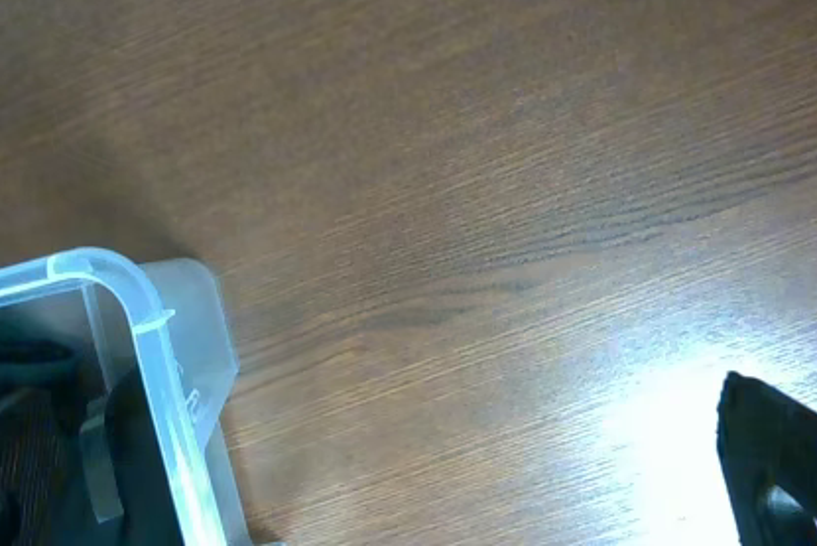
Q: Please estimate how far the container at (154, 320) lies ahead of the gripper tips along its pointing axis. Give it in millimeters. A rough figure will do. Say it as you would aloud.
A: One hundred fifteen millimetres.
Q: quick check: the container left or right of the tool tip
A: Left.
